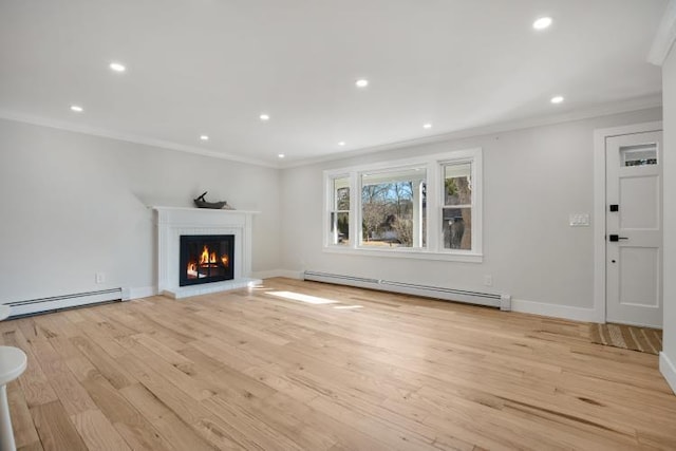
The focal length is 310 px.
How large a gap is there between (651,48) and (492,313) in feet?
9.74

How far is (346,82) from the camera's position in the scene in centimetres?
297

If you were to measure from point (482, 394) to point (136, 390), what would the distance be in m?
2.26

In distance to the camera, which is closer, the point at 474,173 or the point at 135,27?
the point at 135,27

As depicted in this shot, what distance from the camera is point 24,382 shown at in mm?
2168

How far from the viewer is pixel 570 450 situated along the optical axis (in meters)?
1.52

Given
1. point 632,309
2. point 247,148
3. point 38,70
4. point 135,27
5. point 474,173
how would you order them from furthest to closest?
point 247,148
point 474,173
point 632,309
point 38,70
point 135,27

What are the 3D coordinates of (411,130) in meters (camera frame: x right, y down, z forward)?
(1.04, -1.34, 4.41)

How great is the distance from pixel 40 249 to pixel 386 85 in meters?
4.58

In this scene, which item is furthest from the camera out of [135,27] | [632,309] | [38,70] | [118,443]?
[632,309]

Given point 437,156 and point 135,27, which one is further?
point 437,156

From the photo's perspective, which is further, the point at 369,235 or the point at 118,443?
the point at 369,235

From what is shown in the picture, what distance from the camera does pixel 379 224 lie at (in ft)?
18.2

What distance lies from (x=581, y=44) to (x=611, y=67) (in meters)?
0.63

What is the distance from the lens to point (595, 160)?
359cm

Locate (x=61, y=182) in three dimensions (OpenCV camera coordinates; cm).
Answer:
(-359, -56, 406)

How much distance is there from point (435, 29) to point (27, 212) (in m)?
4.91

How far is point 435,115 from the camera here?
12.5 ft

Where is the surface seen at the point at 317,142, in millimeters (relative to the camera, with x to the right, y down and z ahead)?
(-331, -1341, 5020)

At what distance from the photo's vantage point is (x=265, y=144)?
5137 mm

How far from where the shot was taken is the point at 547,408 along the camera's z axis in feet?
6.15

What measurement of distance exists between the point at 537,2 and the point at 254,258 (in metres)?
5.71

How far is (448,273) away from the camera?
4.61 m
